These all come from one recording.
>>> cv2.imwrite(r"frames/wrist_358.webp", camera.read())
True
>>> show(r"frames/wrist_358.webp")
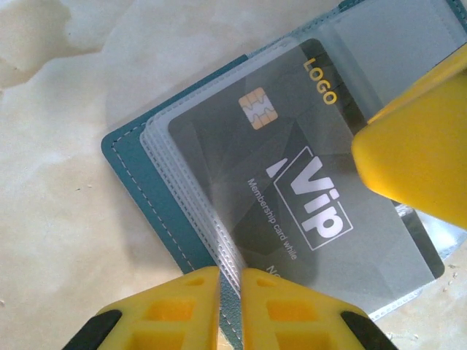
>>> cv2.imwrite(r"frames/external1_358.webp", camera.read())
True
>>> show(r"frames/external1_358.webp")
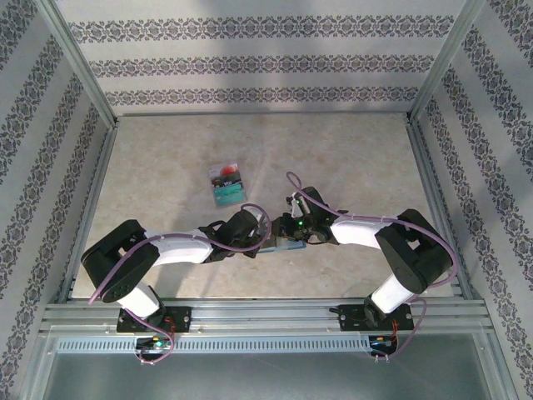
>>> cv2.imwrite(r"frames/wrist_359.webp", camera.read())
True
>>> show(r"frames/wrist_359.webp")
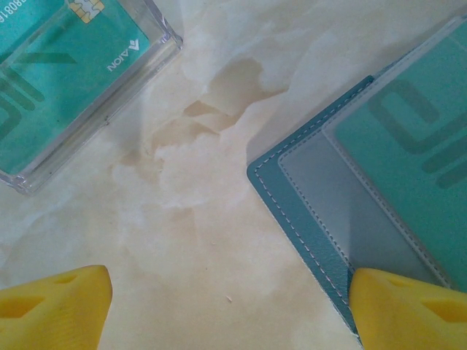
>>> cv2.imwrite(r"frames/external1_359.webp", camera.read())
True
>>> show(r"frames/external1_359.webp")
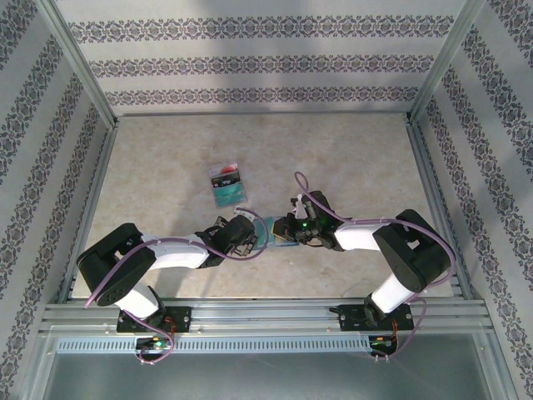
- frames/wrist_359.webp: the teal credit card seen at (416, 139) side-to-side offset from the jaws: 6 centimeters right
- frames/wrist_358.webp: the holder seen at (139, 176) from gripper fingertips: 5 centimeters
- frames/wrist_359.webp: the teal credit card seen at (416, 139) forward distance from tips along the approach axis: 3 centimeters
